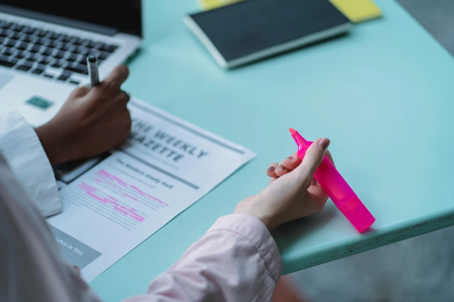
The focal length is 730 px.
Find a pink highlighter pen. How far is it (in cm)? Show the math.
Location: (337, 188)
Edge pixels: (290, 128), (367, 228)
Size in pixels = √((367 - 290)² + (228 - 128)²) = 126 px
Actual size ≈ 12.3 cm
Depth = focal length × actual size / size in pixels = 730 × 12.3 / 126 = 71.3 cm
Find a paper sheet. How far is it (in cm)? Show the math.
Location: (137, 186)
Edge pixels: (59, 243), (212, 134)
Size in pixels = √((212 - 59)² + (243 - 134)²) = 188 px
Actual size ≈ 20.0 cm
Depth = focal length × actual size / size in pixels = 730 × 20.0 / 188 = 77.7 cm
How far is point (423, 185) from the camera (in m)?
0.753
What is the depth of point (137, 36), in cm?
96.7
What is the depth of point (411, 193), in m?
0.745
